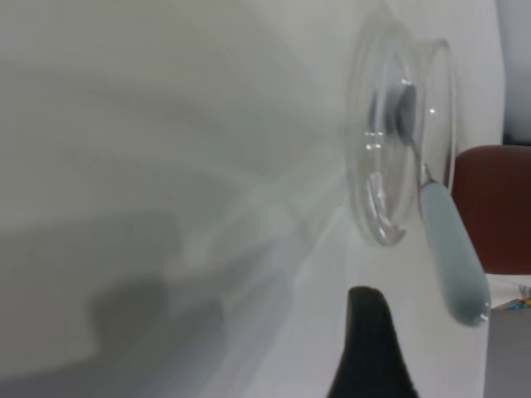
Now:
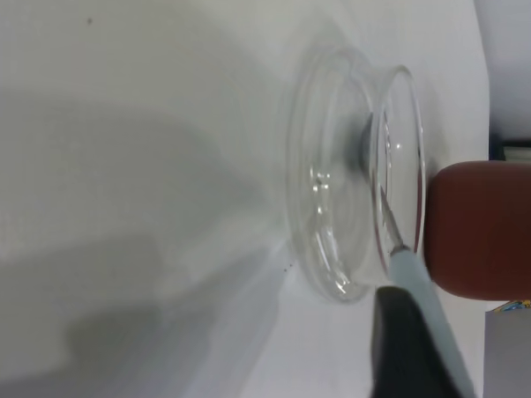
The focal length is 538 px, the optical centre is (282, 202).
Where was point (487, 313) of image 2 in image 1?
[492, 312]
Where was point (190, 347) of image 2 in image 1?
[286, 244]
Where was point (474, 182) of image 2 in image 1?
[494, 162]
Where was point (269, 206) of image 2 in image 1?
[338, 148]
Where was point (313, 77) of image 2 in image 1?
[372, 46]
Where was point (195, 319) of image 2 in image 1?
[290, 223]
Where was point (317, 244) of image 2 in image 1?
[367, 191]
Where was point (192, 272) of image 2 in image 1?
[290, 185]
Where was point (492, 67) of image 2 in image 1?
[508, 67]
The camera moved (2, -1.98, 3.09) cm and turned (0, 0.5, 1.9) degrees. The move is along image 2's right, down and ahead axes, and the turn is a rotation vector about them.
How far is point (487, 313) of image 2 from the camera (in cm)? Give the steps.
In image 1: (492, 312)
Lens distortion: small
With the camera's turn undone = (492, 312) rotated by (0, -0.5, -1.9) degrees = (490, 305)
Parallax in y = 305 - 313 = -8 px, too small to triangulate
Depth ≈ 149.1 cm
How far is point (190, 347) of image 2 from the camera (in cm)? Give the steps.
In image 1: (286, 244)
Lens distortion: small
With the camera's turn undone = (286, 244) rotated by (0, -0.5, -1.9) degrees = (283, 244)
Parallax in y = 244 - 347 = -103 px
Pixels from centre = 244 - 202 = 42 px
Depth = (focal length * move down - pixels from centre * move ahead) / parallax = (538 * (-1.98) - 42 * 3.09) / (-103) = (-1065.24 - 129.78) / (-103) = -1195.02 / (-103) = 11.6 cm
